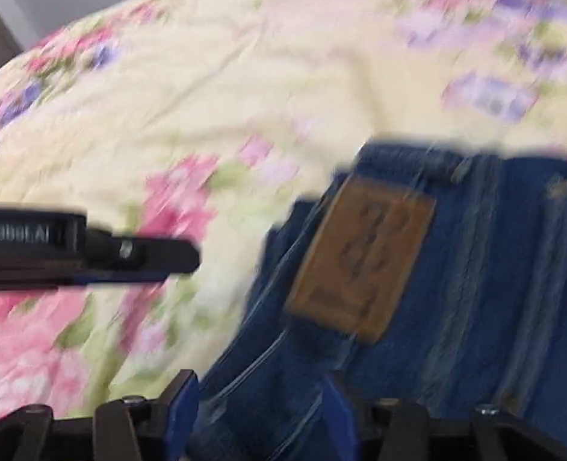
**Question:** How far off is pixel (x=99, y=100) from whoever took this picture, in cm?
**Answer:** 55

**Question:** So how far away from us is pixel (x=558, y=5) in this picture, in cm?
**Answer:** 40

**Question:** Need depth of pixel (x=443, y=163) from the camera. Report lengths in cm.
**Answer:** 22

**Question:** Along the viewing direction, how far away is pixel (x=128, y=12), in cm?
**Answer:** 83

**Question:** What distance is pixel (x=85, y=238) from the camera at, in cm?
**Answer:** 16

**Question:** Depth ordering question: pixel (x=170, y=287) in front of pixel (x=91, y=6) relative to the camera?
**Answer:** Yes.

